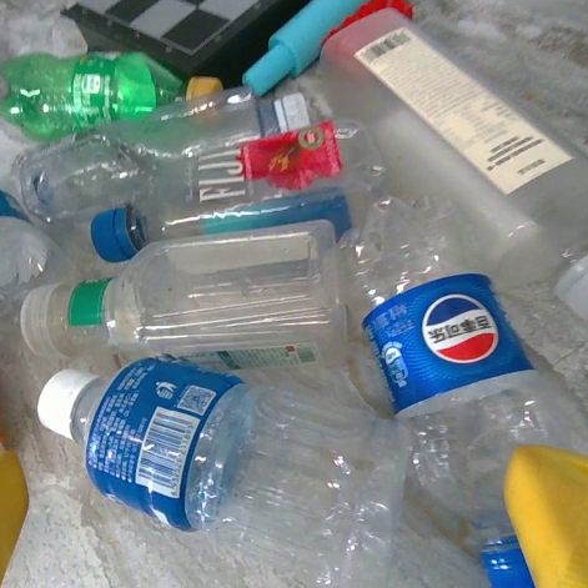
Scanning the photo from its left edge to its right, does the centre come before or after the Pepsi-labelled bottle at pixel x=472, y=400?
(a) after (b) before
b
Suppose the Pepsi-labelled bottle at pixel x=472, y=400 and a cup placed at the exact middle of the image trade positions. Which way does the cup travel, left or right?
(a) right (b) left
a
